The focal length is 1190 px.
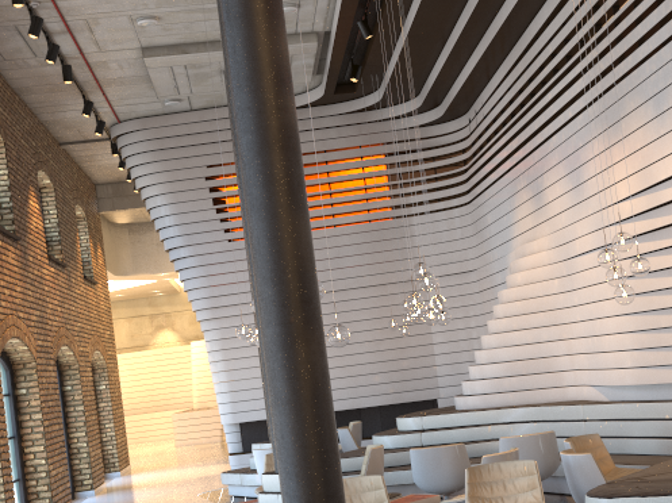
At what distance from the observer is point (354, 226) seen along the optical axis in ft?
64.8

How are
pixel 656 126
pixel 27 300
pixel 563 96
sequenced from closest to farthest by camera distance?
pixel 656 126 < pixel 563 96 < pixel 27 300

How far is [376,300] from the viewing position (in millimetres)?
19674

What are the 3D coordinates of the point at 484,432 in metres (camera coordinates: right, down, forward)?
(1.76, 2.13, 13.91)

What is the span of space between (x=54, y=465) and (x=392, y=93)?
24.9ft

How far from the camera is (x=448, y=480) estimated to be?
37.5ft

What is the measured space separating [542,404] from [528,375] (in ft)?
2.52

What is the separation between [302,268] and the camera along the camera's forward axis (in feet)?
23.2

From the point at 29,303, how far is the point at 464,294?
6.80 metres

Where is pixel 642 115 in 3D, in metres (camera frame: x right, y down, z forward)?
(2.71, -1.20, 10.42)

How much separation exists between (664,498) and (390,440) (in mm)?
9375

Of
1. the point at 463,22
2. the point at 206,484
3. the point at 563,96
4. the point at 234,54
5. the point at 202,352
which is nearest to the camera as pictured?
the point at 234,54

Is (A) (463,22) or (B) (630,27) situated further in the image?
(A) (463,22)

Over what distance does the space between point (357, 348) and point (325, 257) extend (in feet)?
5.23

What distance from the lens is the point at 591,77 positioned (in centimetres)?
1180

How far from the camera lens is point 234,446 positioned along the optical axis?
20.7 m

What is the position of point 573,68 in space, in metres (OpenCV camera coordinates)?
(2.57, -1.97, 12.82)

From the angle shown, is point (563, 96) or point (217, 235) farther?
point (217, 235)

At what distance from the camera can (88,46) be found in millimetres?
15768

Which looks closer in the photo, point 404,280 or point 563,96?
point 563,96

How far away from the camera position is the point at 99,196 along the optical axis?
2604cm

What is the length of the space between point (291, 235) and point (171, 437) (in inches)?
1231

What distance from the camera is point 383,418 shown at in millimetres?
20066
